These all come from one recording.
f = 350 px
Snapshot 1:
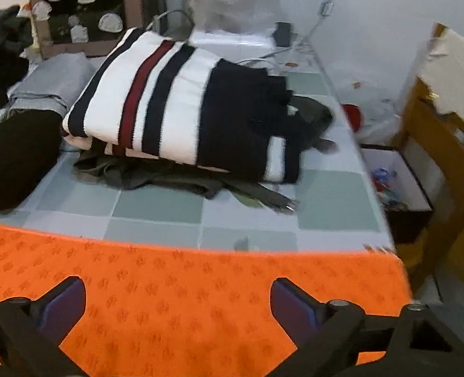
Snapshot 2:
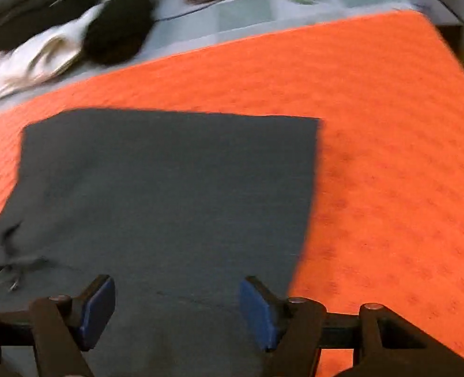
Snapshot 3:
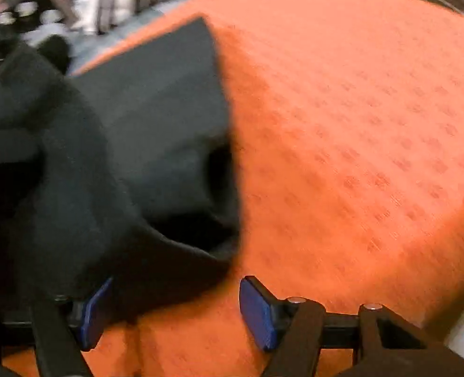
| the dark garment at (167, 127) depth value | 278 mm |
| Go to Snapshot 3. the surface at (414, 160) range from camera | 196 mm |
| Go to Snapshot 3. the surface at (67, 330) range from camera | 71 mm |
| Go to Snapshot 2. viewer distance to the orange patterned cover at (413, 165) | 281 mm |
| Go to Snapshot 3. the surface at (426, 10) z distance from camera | 291 mm |
